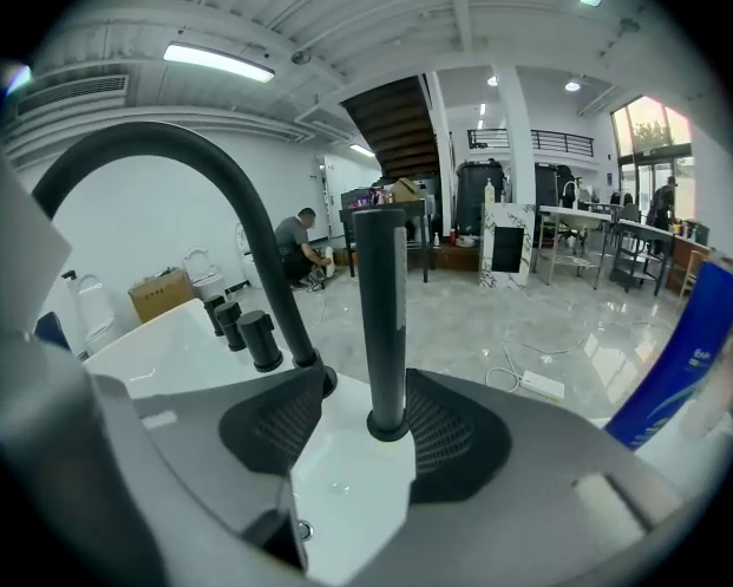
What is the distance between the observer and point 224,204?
2.08m

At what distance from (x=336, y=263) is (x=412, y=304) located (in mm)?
1704

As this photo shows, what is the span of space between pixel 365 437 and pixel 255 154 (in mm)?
3806

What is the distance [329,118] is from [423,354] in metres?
4.17

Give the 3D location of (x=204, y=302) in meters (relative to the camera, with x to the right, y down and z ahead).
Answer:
(-0.350, 0.025, 0.309)

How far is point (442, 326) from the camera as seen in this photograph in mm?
1229

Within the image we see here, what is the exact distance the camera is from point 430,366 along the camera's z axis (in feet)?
3.07

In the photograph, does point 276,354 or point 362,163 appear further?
point 362,163

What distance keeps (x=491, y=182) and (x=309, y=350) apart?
8.384 ft

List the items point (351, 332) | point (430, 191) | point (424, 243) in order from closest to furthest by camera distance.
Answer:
point (351, 332) < point (424, 243) < point (430, 191)

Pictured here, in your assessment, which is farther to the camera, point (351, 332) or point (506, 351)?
point (351, 332)

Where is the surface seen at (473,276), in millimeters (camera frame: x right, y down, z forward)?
(1252, -183, 1897)

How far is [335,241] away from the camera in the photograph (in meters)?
4.34

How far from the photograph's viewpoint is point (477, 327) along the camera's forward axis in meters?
1.15

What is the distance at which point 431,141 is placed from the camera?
8.682 ft

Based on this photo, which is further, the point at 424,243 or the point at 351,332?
the point at 424,243

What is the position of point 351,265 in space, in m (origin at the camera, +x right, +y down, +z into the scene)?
(-0.202, -0.372, 2.315)

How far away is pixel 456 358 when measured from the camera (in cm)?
95.4

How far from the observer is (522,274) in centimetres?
140.3

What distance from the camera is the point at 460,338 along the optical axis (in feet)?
3.59

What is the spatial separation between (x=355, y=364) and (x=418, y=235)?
1.99m

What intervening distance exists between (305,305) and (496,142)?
8.93 m

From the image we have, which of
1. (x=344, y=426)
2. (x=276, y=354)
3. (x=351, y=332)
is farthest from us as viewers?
(x=351, y=332)
